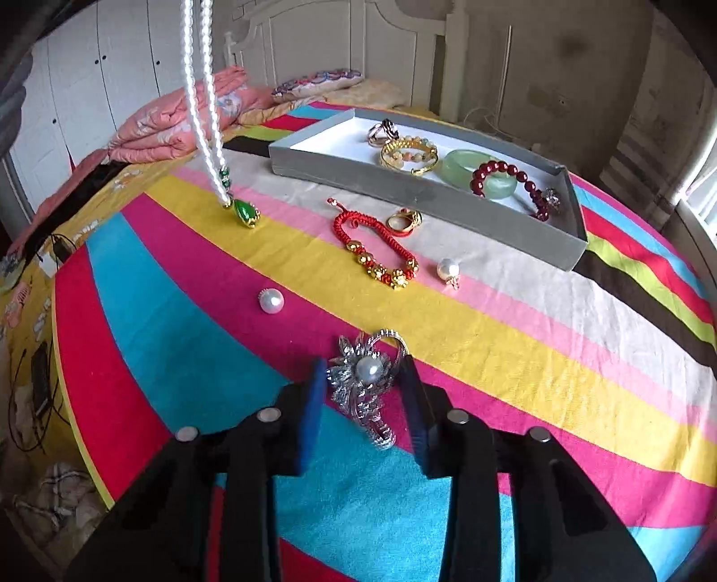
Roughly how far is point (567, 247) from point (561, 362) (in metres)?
0.086

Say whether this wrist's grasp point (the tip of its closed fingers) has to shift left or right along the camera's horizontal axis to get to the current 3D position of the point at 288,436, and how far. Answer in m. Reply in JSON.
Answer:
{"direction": "left", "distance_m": 0.022}

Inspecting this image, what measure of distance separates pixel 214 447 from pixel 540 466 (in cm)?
9.3

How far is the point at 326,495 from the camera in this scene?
94 millimetres

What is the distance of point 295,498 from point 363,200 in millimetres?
211

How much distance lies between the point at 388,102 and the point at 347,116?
763mm

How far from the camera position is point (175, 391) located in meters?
0.120

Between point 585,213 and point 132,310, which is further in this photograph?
point 585,213

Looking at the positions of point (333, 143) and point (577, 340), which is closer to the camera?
point (577, 340)

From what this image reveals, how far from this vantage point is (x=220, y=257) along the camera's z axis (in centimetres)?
18.2

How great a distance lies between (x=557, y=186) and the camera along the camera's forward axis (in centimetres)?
24.4

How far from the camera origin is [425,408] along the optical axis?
0.081m

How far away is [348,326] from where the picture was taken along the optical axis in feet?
0.482

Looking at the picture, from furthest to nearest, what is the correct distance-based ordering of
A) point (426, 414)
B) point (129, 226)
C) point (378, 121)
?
point (378, 121)
point (129, 226)
point (426, 414)

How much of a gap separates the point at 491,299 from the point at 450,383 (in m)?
0.063

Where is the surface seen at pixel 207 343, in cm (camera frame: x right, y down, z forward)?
(-8.8, 2.8, 13.9)

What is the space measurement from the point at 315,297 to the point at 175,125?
3.526 ft

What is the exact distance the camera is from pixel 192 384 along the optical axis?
124mm

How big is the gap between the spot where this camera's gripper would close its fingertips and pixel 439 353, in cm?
4.1

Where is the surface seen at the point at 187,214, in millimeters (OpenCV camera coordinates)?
(-169, -79, 224)

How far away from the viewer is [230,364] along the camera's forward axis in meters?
0.132

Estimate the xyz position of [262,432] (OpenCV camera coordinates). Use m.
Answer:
(-0.028, 0.039, 0.068)

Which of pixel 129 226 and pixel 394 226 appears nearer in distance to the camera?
pixel 394 226

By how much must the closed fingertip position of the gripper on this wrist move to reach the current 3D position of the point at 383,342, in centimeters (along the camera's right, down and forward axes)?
(1.1, -1.3, 1.1)

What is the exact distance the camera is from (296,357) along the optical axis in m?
0.135

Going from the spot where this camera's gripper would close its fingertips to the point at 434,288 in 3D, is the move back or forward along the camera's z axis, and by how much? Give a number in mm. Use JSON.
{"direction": "forward", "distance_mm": 34}

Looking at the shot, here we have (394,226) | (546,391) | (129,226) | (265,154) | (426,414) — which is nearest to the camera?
(426,414)
